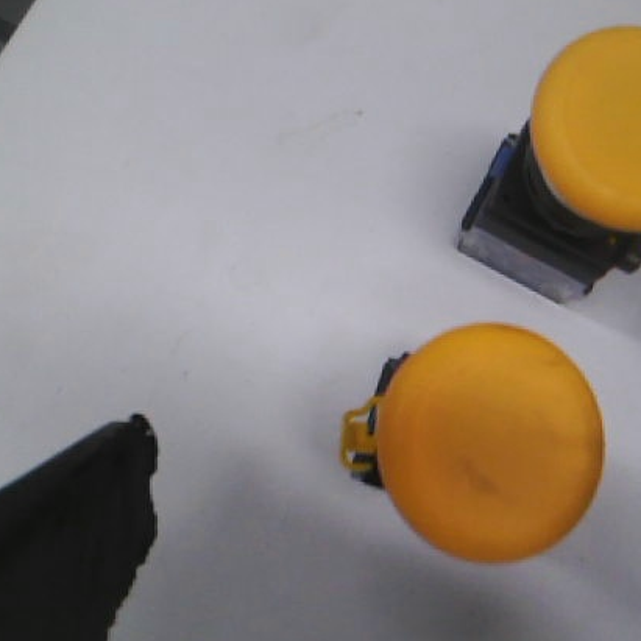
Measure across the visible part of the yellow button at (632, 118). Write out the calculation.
Real size ≈ 3.8 cm
Endpoints: (632, 27), (632, 230)
Apparent size = 230 − 27 = 203 px
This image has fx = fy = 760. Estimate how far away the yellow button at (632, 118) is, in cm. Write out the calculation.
Depth = focal length × real size ÷ apparent size = 760 × 3.8 ÷ 203 = 14.2 cm
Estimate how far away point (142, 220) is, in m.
0.20
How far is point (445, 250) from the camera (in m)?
0.21
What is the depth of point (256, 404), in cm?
19.4
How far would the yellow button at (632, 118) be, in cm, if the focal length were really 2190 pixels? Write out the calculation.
Depth = focal length × real size ÷ apparent size = 2190 × 3.8 ÷ 203 = 41.0 cm
